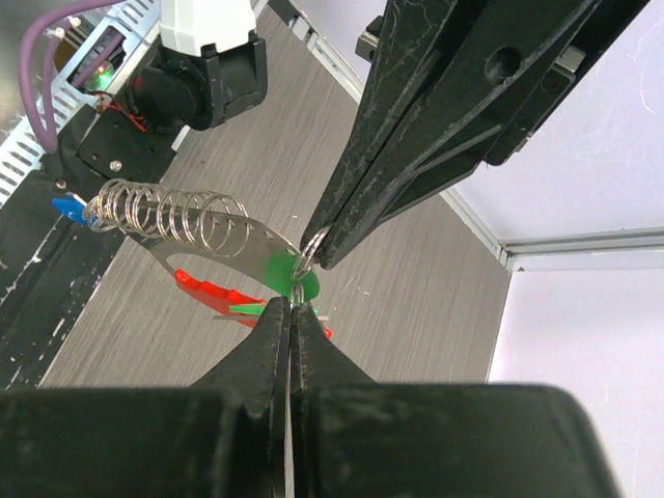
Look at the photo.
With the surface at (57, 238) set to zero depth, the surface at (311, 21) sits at 27.2 cm.
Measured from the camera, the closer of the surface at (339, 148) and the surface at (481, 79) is the surface at (481, 79).
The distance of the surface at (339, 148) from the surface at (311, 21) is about 19.4 cm.
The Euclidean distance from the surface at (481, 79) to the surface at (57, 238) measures 39.0 cm.
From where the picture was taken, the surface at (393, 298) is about 70.4 cm away.
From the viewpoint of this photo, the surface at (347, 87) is 67.1 cm away.
